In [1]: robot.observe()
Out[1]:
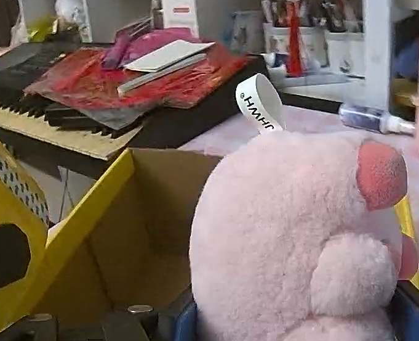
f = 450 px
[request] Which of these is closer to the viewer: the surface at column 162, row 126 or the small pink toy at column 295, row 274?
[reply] the small pink toy at column 295, row 274
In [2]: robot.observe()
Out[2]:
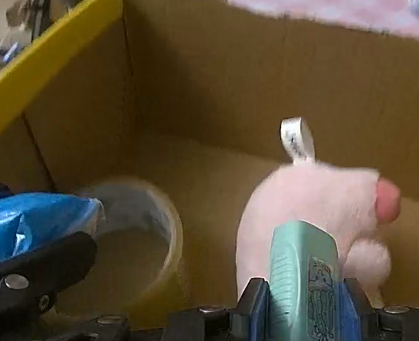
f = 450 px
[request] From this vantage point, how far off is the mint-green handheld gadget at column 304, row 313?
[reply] 119mm
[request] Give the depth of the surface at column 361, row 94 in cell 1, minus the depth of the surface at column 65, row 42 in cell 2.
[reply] 541mm
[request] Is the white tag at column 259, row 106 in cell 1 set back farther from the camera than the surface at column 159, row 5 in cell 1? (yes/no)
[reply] no
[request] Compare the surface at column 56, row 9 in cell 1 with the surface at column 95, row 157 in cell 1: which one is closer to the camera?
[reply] the surface at column 95, row 157 in cell 1
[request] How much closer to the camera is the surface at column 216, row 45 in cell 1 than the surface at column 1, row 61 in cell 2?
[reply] 524mm
